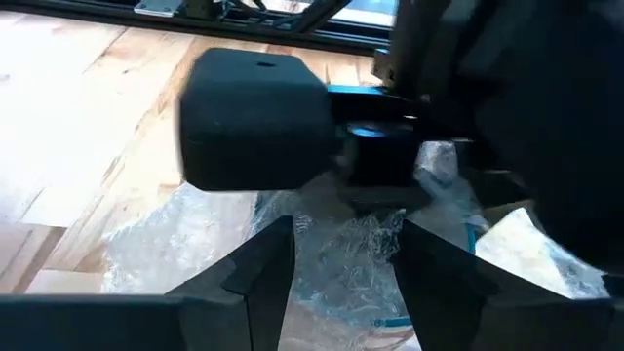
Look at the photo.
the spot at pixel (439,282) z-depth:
7.4 centimetres.
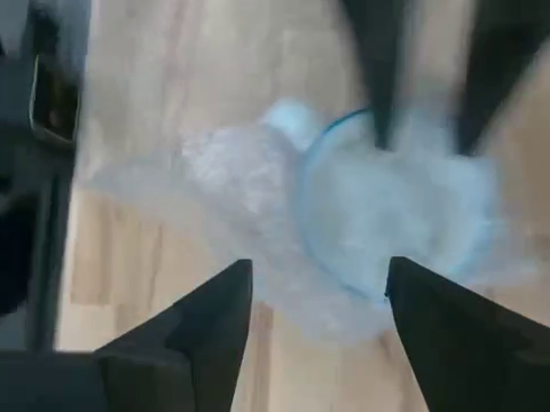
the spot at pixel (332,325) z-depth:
25.4 centimetres.
